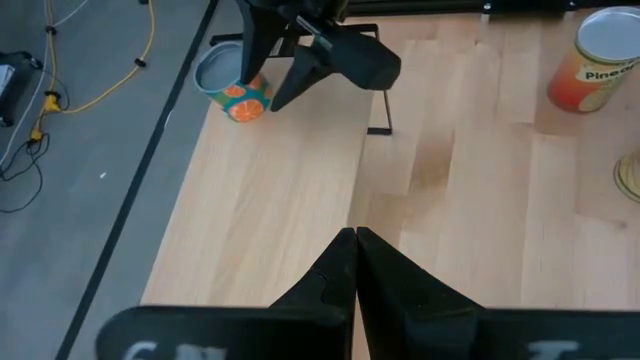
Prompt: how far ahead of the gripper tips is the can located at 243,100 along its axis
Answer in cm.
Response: Still 25.3 centimeters.

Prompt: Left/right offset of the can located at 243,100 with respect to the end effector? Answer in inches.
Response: Maybe 3.7 inches left.

